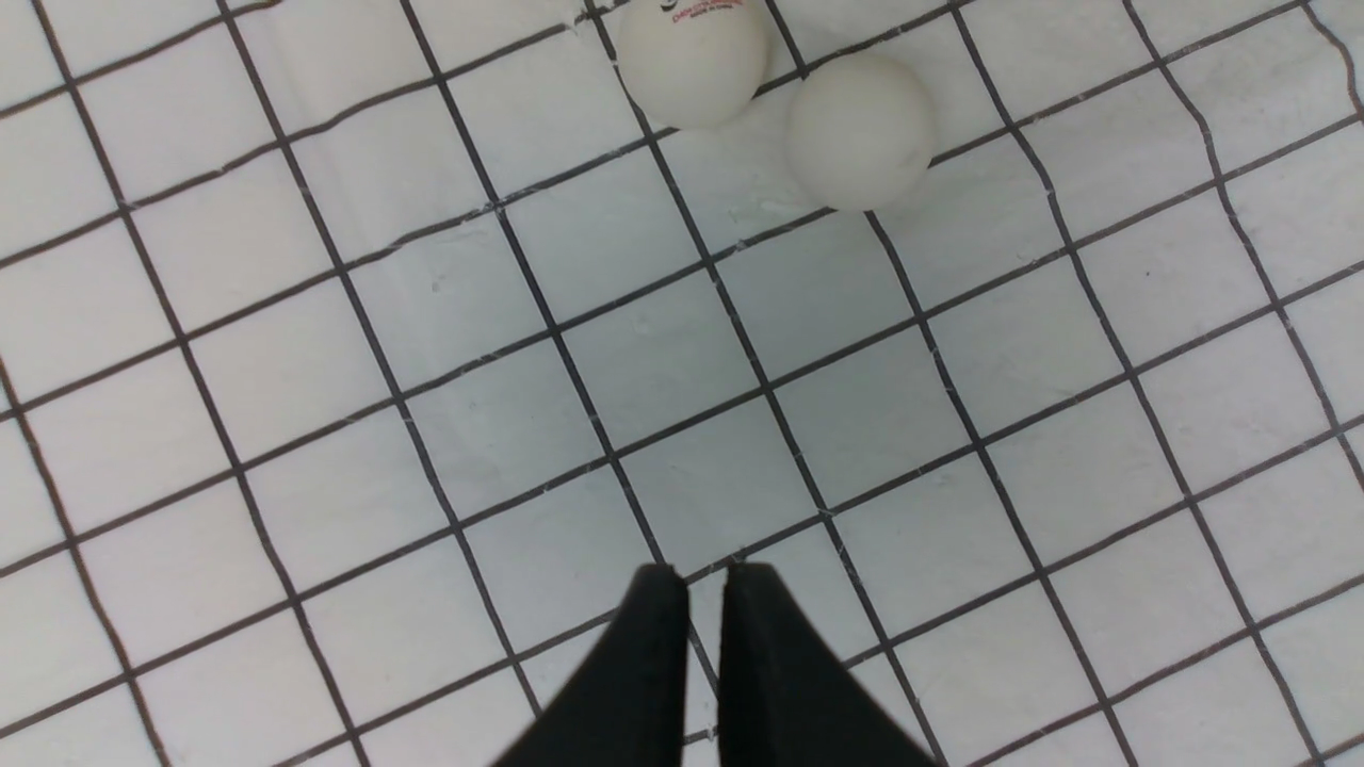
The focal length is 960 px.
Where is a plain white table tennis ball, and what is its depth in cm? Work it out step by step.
Position in the image: (859, 126)
Opposite edges: (861, 53), (861, 210)
Size in pixels = 210 - 53 = 157 px
Real size ≈ 3.9 cm
Distance = focal length * real size / size in pixels = 960 * 3.9 / 157 = 23.8 cm
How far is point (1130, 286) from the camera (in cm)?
27.3
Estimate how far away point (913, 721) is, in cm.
26.3
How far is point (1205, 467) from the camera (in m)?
0.270
